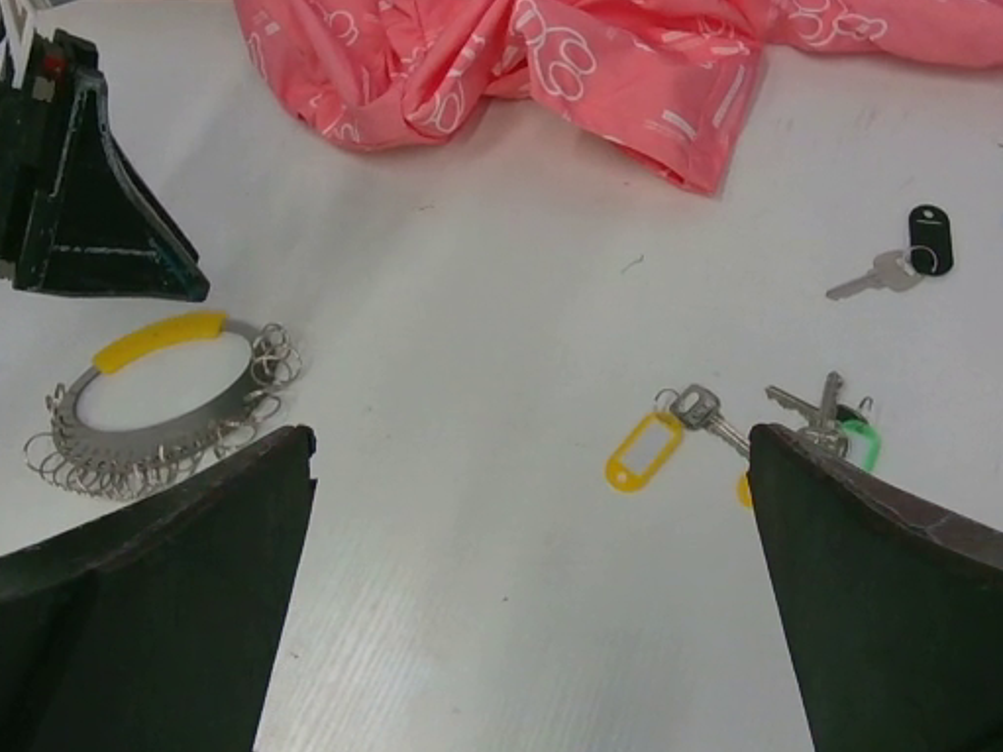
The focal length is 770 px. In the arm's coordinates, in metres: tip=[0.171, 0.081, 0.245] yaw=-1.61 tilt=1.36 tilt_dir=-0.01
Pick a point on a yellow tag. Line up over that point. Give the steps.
Yellow tag: at (654, 438)
Spot straight below the gripper: (593, 615)
Offset right in the image ≈ 0.035 m
Offset up in the image ≈ 0.087 m
Image right, in the arm's axes = (cos(yaw), sin(yaw)) = (cos(-1.61), sin(-1.61)) = (-0.039, -0.999)
Image up, in the arm's axes = (-sin(yaw), cos(yaw)) = (0.999, -0.039)
Move = offset right * image right + offset up * image up = 0.035 * (-0.039, -0.999) + 0.087 * (0.999, -0.039) = (0.086, -0.038) m
New position = tip + move = (0.171, 0.081) + (0.086, -0.038) = (0.257, 0.043) m
Length of the move = sqrt(0.086^2 + (-0.038)^2) = 0.094 m
Lined up already (within 0.02 m)? 0.094 >= 0.02, so no
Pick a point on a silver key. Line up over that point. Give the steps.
Silver key: at (890, 271)
Spot straight below the gripper: (593, 615)
Offset right in the image ≈ 0.171 m
Offset up in the image ≈ 0.180 m
Image right, in the arm's axes = (cos(yaw), sin(yaw)) = (cos(-1.61), sin(-1.61)) = (-0.039, -0.999)
Image up, in the arm's axes = (-sin(yaw), cos(yaw)) = (0.999, -0.039)
Move = offset right * image right + offset up * image up = 0.171 * (-0.039, -0.999) + 0.180 * (0.999, -0.039) = (0.173, -0.178) m
New position = tip + move = (0.171, 0.081) + (0.173, -0.178) = (0.344, -0.097) m
Length of the move = sqrt(0.173^2 + (-0.178)^2) = 0.248 m
Lined up already (within 0.02 m)? 0.248 >= 0.02, so no
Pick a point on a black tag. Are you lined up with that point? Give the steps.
Black tag: at (929, 222)
Spot straight below the gripper: (593, 615)
Offset right in the image ≈ 0.199 m
Offset up in the image ≈ 0.209 m
Image right, in the arm's axes = (cos(yaw), sin(yaw)) = (cos(-1.61), sin(-1.61)) = (-0.039, -0.999)
Image up, in the arm's axes = (-sin(yaw), cos(yaw)) = (0.999, -0.039)
Move = offset right * image right + offset up * image up = 0.199 * (-0.039, -0.999) + 0.209 * (0.999, -0.039) = (0.201, -0.207) m
New position = tip + move = (0.171, 0.081) + (0.201, -0.207) = (0.372, -0.126) m
Length of the move = sqrt(0.201^2 + (-0.207)^2) = 0.289 m
Lined up (within 0.02 m)? 0.289 >= 0.02, so no
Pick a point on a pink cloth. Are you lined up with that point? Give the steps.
Pink cloth: at (621, 4)
Spot straight below the gripper: (593, 615)
Offset right in the image ≈ 0.032 m
Offset up in the image ≈ 0.356 m
Image right, in the arm's axes = (cos(yaw), sin(yaw)) = (cos(-1.61), sin(-1.61)) = (-0.039, -0.999)
Image up, in the arm's axes = (-sin(yaw), cos(yaw)) = (0.999, -0.039)
Move = offset right * image right + offset up * image up = 0.032 * (-0.039, -0.999) + 0.356 * (0.999, -0.039) = (0.354, -0.046) m
New position = tip + move = (0.171, 0.081) + (0.354, -0.046) = (0.525, 0.035) m
Length of the move = sqrt(0.354^2 + (-0.046)^2) = 0.357 m
Lined up (within 0.02 m)? 0.357 >= 0.02, so no
